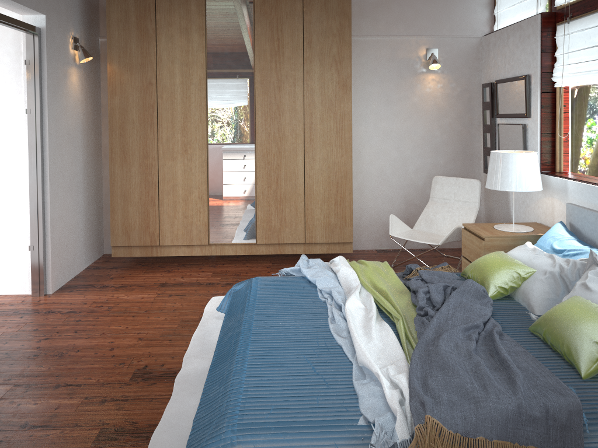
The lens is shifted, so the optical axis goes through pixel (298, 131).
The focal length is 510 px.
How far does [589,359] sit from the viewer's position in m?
2.06

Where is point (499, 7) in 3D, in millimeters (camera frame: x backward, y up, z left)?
(-5075, 1234, -1992)

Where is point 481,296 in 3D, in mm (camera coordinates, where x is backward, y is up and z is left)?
(-2550, -827, -913)

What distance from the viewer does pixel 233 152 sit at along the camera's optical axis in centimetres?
463

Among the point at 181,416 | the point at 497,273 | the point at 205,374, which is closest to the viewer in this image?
the point at 181,416

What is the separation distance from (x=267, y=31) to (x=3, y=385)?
3211 millimetres

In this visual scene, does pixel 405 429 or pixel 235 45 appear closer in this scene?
pixel 405 429

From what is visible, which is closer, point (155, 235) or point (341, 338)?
point (341, 338)

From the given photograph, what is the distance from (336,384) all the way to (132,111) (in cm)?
325

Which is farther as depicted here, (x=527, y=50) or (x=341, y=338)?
(x=527, y=50)

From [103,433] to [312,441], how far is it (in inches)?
42.2

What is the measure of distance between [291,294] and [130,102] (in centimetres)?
243

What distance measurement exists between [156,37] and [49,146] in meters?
1.31

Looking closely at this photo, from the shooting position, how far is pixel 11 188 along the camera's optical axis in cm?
399

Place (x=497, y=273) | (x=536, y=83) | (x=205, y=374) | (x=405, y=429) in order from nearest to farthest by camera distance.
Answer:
1. (x=405, y=429)
2. (x=205, y=374)
3. (x=497, y=273)
4. (x=536, y=83)

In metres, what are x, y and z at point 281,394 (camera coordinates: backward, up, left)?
(-1.97, -1.02, 0.07)

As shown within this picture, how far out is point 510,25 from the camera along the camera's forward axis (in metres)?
4.60

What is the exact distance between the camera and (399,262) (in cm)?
479

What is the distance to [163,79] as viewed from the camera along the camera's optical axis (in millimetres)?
4576

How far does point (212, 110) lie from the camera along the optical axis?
4.61 metres

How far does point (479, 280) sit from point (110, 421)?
213 centimetres

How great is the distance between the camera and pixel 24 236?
13.1ft

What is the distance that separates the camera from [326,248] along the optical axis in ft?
15.4
